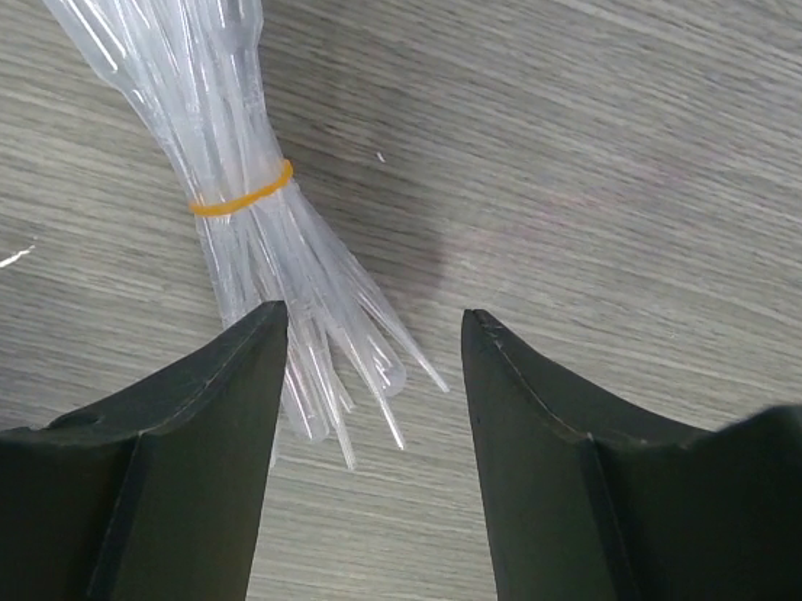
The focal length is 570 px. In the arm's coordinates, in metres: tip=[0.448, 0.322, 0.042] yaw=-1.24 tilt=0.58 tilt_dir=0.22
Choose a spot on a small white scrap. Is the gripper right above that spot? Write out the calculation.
Small white scrap: pixel (5, 263)
Where the gripper would land: (367, 293)
Error right in the image ≈ -0.102 m
Error up in the image ≈ 0.011 m
Image right, in the arm's axes = (cos(yaw), sin(yaw)) = (cos(-1.24), sin(-1.24)) = (0.325, -0.946)
Image up, in the arm's axes = (-sin(yaw), cos(yaw)) = (0.946, 0.325)
Move = error right · image right + error up · image up = -0.102 · (0.325, -0.946) + 0.011 · (0.946, 0.325) = (-0.023, 0.100) m
New position = tip + move = (0.448, 0.322) + (-0.023, 0.100) = (0.425, 0.422) m
Distance to move = √((-0.023)² + 0.100²) = 0.103 m
Lined up (within 0.02 m)? 0.103 ≥ 0.02, so no
